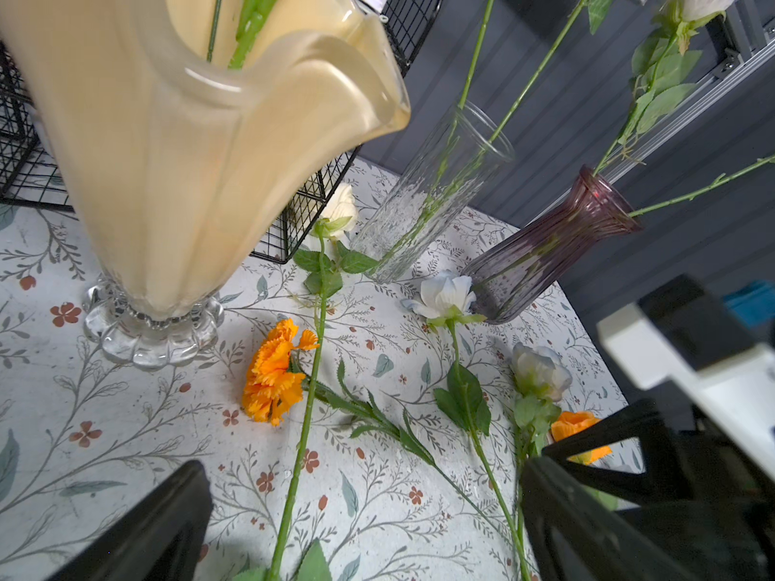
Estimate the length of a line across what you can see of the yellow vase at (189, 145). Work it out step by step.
Physical span: about 13.3 cm
Opposite edges: (66, 186), (400, 77)
Span in the image = sqrt((400 - 66)^2 + (186 - 77)^2) = 351 px
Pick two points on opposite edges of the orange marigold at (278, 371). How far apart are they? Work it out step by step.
Physical span: about 3.8 cm
Opposite edges: (251, 363), (302, 379)
Span in the image = sqrt((302 - 251)^2 + (379 - 363)^2) = 53 px
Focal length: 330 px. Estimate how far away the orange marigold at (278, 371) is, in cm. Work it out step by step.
Distance = focal length * physical span / span in the image = 330 * 3.8 / 53 = 23.7 cm
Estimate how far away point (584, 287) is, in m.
0.728
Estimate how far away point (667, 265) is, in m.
0.615
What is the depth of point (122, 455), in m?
0.199
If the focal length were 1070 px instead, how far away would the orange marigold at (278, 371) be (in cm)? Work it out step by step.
Distance = focal length * physical span / span in the image = 1070 * 3.8 / 53 = 76.7 cm
